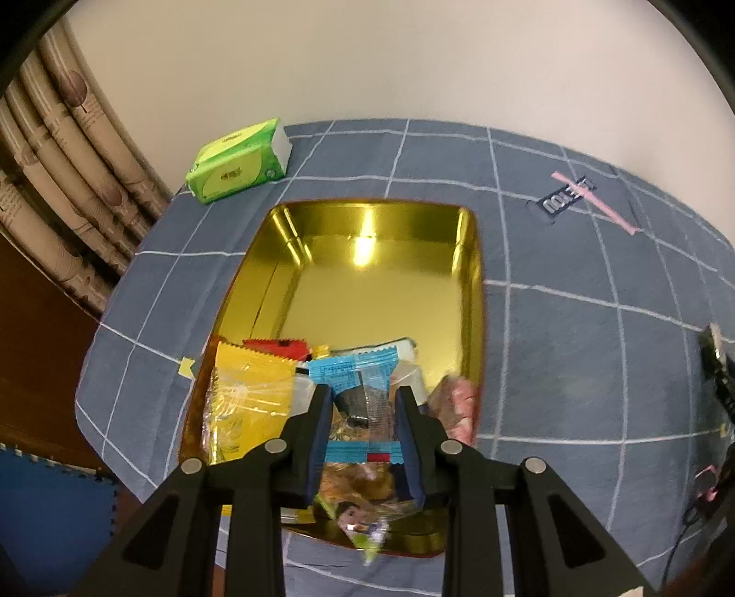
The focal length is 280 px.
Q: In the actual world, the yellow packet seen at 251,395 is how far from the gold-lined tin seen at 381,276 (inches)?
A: about 5.6 inches
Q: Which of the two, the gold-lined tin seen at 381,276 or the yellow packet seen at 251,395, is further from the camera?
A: the gold-lined tin
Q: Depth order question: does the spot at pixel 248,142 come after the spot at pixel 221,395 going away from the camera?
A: yes
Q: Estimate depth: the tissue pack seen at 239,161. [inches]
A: about 11.4 inches
